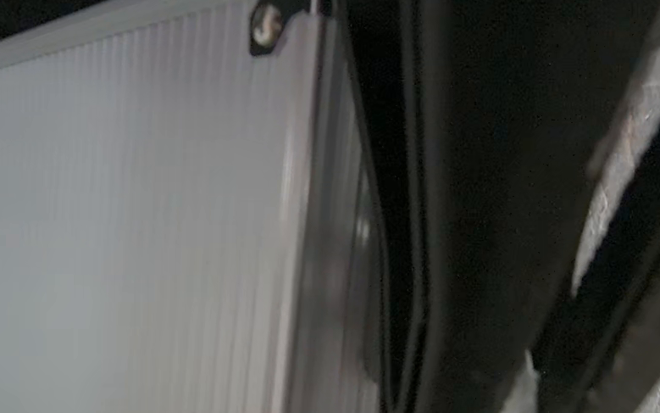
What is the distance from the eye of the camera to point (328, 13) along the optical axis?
97 millimetres

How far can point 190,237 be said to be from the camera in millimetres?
116

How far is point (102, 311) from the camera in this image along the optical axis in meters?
0.140

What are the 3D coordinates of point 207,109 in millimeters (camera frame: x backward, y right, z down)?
(-115, -21, -16)

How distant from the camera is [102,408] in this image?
13.5 centimetres

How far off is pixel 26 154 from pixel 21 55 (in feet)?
0.103

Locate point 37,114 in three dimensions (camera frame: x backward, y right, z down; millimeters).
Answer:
(-180, -78, -22)

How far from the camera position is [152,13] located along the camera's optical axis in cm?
13.8

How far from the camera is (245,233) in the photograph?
10.4 cm

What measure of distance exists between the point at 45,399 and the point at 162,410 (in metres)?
0.058

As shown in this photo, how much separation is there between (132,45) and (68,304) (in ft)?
0.199

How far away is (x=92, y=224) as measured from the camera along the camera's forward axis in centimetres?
14.8

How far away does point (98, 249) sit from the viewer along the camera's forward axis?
0.474 ft

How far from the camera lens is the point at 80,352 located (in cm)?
14.6

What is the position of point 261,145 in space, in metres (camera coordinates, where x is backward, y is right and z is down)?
(-0.103, -0.010, -0.009)
